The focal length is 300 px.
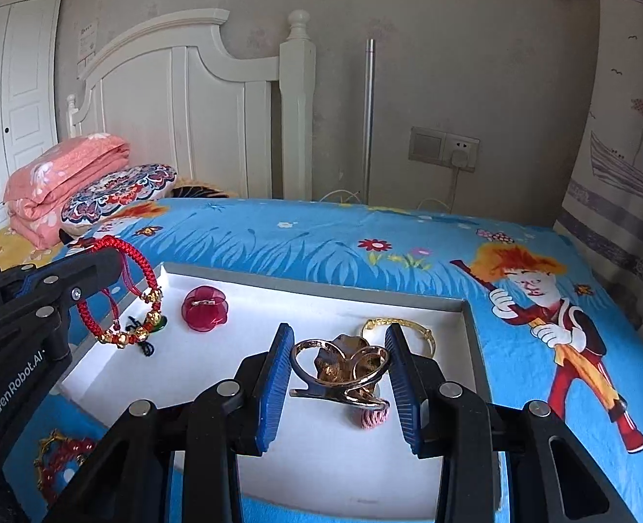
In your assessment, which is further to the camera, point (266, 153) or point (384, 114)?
point (266, 153)

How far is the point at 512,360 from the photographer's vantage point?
208mm

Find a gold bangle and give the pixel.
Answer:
[427, 334]

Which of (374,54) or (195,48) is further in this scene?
(195,48)

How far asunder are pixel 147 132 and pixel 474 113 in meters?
1.12

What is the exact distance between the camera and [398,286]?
0.30 meters

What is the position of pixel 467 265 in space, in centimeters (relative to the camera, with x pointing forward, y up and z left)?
(33.4, -0.5, -17.6)

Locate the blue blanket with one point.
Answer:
(580, 425)

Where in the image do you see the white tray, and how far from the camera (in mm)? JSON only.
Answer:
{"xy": [470, 323], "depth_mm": 209}

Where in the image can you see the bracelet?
[128, 298]

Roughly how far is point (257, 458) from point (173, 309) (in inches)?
6.38

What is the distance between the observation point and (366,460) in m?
0.15

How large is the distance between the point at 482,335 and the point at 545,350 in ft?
0.23

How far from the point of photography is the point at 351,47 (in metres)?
0.63

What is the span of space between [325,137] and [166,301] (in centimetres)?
66.0

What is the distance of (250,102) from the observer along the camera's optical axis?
2.473ft

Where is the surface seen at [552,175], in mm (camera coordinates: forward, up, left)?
(583, 225, -591)

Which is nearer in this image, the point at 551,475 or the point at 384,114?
the point at 551,475

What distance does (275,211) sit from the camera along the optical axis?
0.45 m

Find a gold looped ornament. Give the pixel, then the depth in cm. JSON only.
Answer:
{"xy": [338, 369], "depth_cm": 11.7}

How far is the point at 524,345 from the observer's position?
221 mm

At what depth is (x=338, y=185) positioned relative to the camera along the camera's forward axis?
835mm
